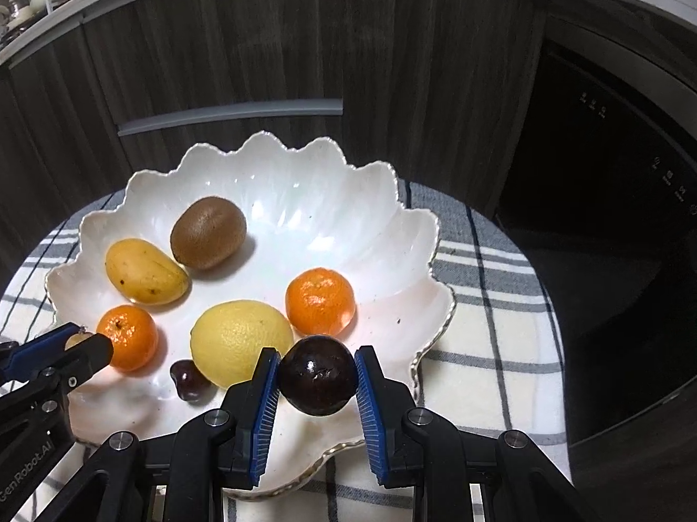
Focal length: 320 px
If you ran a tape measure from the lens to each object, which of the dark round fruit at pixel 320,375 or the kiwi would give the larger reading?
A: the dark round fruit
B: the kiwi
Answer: B
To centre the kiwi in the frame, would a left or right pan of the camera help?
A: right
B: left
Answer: B
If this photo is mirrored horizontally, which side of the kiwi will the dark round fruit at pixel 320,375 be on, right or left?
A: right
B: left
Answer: B
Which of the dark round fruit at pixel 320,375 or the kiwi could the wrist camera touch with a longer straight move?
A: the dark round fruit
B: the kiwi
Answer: B
